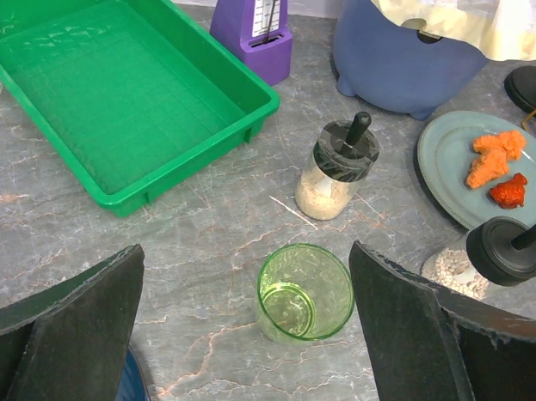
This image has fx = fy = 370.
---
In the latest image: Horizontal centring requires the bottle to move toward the left.
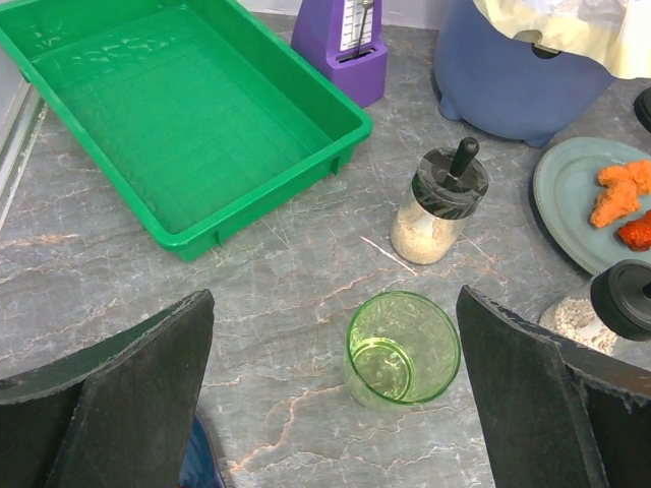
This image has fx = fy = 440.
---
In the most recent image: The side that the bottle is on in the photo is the right.
